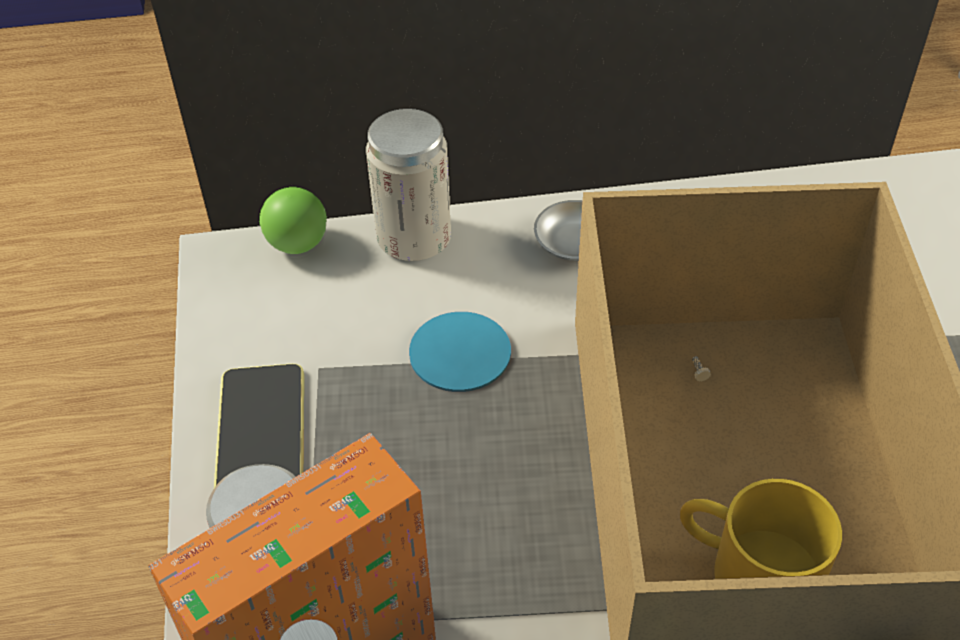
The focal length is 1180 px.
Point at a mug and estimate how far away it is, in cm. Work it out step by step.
Pixel: (770, 531)
Edge pixels: (687, 531), (840, 525)
Span in pixels = √((840 − 687)² + (531 − 525)²) = 153 px
Actual span ≈ 11.9 cm
Depth = focal length × actual span ÷ span in pixels = 1180 × 11.9 ÷ 153 = 91.8 cm
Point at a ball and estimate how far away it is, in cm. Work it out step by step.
Pixel: (293, 220)
Edge pixels: (260, 221), (326, 221)
Span in pixels = 326 − 260 = 66 px
Actual span ≈ 6.5 cm
Depth = focal length × actual span ÷ span in pixels = 1180 × 6.5 ÷ 66 = 116.2 cm
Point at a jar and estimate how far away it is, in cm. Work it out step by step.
Pixel: (409, 184)
Edge pixels: (404, 109), (412, 260)
Span in pixels = √((412 − 404)² + (260 − 109)²) = 151 px
Actual span ≈ 15.1 cm
Depth = focal length × actual span ÷ span in pixels = 1180 × 15.1 ÷ 151 = 118.0 cm
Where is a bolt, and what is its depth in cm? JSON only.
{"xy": [700, 371], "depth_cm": 107.3}
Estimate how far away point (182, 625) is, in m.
0.729
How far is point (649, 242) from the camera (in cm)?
104.7
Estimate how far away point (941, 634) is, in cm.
81.5
